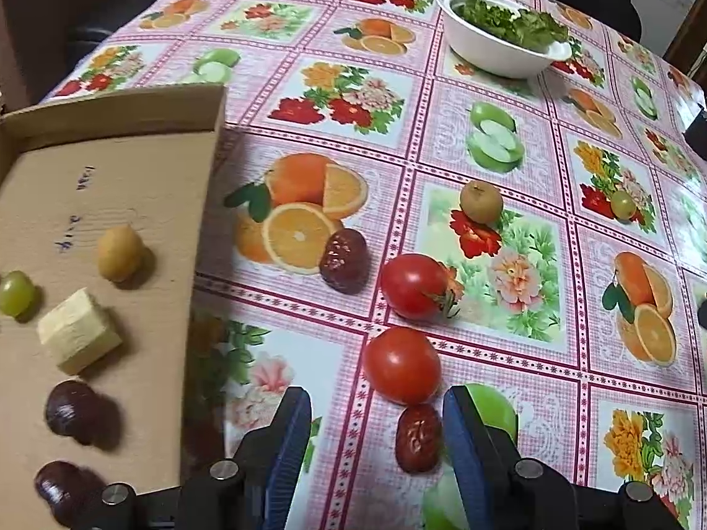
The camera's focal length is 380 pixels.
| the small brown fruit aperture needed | 0.027 m |
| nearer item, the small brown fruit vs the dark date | the dark date |
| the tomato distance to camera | 0.155 m |
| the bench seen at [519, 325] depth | 0.203 m |
